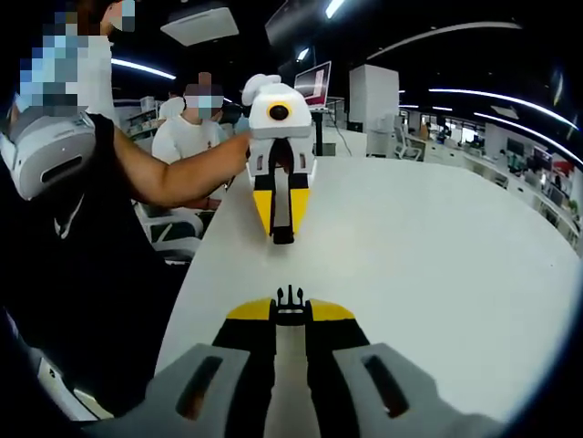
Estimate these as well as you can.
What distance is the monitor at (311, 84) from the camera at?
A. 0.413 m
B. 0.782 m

B.

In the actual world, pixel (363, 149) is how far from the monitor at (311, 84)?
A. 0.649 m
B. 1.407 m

B.

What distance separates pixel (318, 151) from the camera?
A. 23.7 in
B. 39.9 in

B.

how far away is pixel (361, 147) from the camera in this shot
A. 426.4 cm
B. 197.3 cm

B.

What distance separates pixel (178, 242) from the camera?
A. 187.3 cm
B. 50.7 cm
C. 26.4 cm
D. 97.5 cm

B.

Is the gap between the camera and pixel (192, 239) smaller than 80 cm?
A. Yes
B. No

A.

